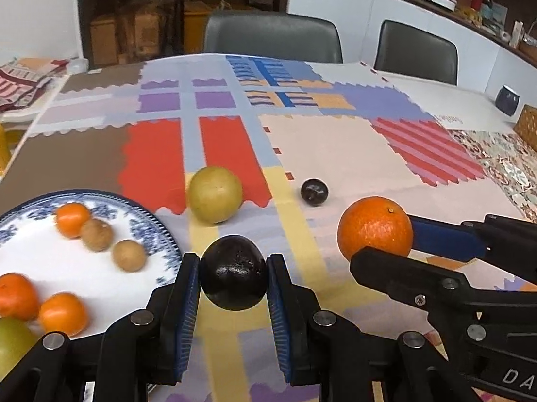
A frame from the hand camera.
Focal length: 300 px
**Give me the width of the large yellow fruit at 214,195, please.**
1.9 inches

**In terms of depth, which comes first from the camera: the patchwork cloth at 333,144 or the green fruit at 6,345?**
The green fruit

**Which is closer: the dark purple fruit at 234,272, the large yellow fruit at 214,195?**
The dark purple fruit

